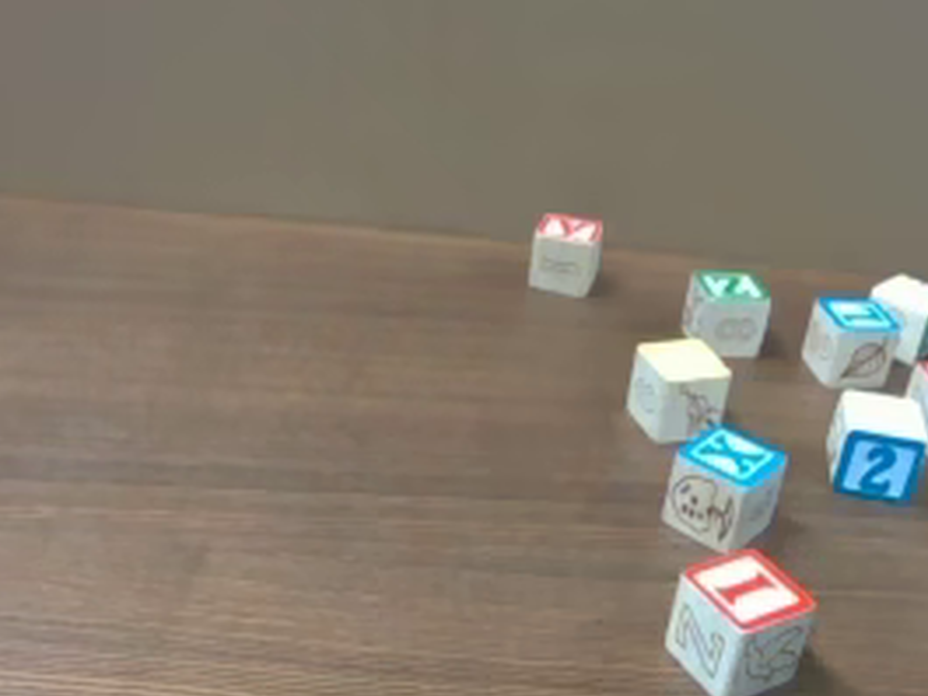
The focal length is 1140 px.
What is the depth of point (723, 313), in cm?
51.7
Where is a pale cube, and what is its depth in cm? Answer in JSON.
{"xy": [744, 617], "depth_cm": 32.7}
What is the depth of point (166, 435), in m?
0.43
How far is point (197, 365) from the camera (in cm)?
47.7
